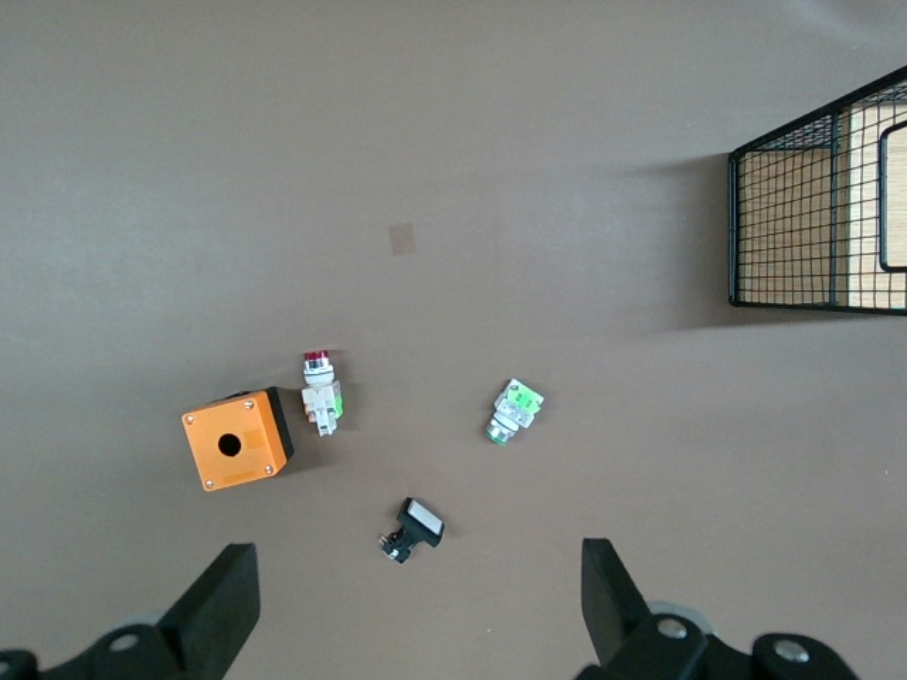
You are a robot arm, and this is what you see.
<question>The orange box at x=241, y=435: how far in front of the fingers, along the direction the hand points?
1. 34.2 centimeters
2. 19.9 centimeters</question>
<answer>1</answer>
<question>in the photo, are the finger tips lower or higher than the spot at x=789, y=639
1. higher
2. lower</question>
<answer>1</answer>
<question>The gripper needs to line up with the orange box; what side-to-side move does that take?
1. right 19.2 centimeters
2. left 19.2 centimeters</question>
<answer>2</answer>
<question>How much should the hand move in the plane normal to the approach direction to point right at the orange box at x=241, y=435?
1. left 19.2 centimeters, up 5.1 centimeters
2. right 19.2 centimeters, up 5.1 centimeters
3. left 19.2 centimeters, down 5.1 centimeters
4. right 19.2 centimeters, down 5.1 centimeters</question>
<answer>3</answer>
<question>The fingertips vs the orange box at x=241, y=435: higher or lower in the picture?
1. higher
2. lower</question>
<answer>2</answer>
